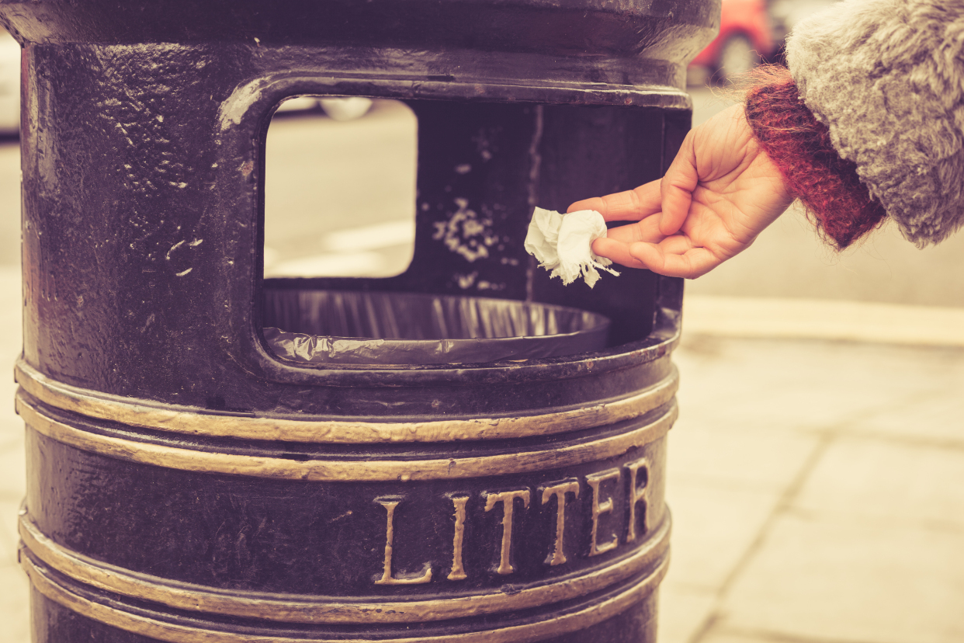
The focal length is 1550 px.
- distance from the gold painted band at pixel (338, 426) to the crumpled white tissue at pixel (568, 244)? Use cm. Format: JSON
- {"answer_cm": 23.9}
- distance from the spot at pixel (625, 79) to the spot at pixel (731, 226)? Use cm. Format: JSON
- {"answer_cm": 14.5}
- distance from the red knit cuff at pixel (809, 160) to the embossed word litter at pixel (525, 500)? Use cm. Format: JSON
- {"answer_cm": 32.6}
